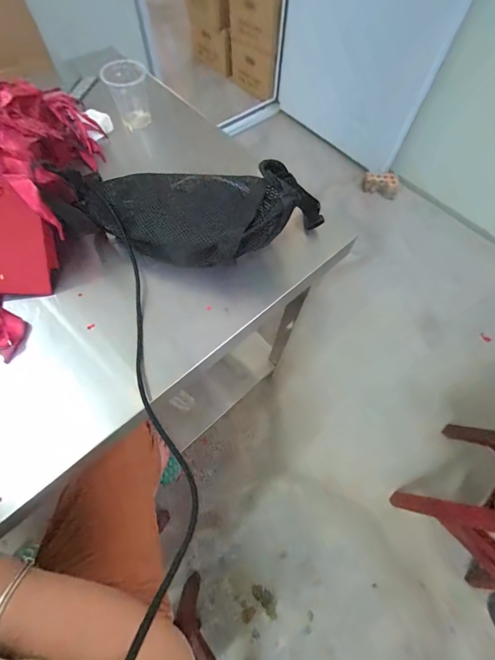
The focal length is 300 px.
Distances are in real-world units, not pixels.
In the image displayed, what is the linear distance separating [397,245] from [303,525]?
1138 mm

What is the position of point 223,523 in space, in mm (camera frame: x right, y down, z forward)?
(-79, 630, 990)

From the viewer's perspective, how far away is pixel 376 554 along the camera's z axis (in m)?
0.938

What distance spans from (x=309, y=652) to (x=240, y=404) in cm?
72.4

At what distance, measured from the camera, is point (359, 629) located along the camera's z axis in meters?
0.885

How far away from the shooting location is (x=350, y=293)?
143.5 centimetres

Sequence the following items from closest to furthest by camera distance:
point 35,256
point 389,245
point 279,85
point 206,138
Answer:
point 35,256, point 206,138, point 389,245, point 279,85

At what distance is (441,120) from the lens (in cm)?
137.4

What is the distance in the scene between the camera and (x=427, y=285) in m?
1.289

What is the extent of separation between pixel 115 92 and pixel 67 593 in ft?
2.287

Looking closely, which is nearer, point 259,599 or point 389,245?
point 259,599

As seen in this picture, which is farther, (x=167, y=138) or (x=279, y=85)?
(x=279, y=85)

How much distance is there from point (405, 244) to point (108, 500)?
135.5cm

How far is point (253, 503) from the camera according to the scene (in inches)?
39.79

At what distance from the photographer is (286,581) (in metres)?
0.933

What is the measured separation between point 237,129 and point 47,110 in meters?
1.607

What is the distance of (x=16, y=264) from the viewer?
0.445 m

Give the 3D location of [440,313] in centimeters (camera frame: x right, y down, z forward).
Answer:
(81.6, -7.0, 128.3)

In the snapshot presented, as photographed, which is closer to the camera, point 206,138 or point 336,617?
point 206,138

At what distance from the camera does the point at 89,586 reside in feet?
0.946

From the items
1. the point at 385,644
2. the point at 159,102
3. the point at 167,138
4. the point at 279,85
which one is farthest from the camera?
the point at 279,85

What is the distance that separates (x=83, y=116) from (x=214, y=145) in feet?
1.006

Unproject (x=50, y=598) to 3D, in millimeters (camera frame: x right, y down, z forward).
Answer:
(-176, 239, 271)
